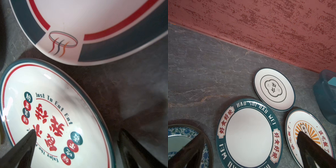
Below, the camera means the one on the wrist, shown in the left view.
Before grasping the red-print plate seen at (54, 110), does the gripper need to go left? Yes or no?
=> Yes
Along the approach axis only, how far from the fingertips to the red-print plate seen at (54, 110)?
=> ~3 centimetres
